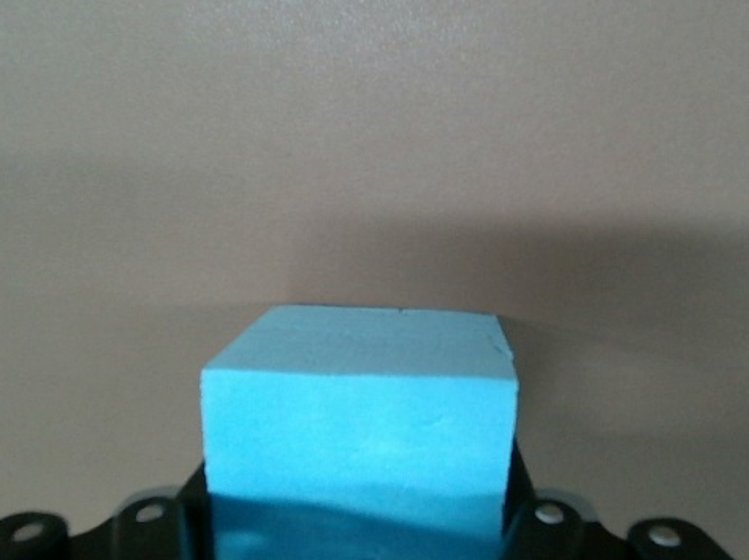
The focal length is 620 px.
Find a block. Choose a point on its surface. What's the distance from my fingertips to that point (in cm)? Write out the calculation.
Where the fingertips would meet: pixel (373, 454), depth ≈ 16.4 cm
Block: pixel (358, 426), depth ≈ 11.5 cm
Forward = object depth - fingertip depth = 11.5 - 16.4 = -4.9 cm
Right of the fingertips ≈ 0.0 cm
Down from the fingertips ≈ -2.3 cm
Distance = √(forward² + right² + down²) = √((-4.9)² + 0.0² + (-2.3)²) = 5.4 cm
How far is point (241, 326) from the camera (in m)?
0.189
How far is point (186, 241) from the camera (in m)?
0.187
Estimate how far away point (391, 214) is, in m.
0.175
